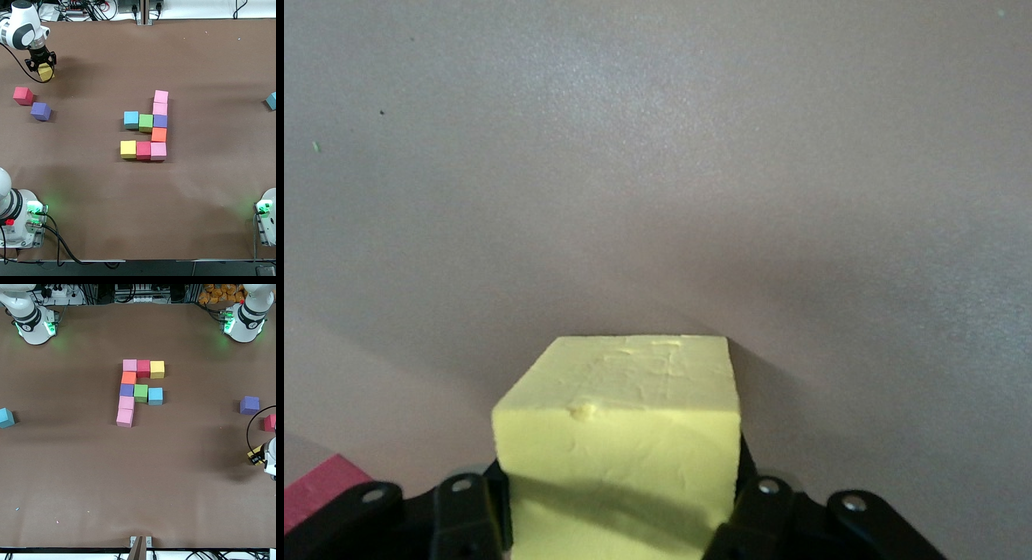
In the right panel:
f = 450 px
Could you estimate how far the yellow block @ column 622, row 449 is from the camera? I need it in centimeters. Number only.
11.7
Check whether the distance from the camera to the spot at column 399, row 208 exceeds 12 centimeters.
yes
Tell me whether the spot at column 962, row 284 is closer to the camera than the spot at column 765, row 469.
yes
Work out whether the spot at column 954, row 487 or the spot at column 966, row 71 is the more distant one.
spot at column 954, row 487
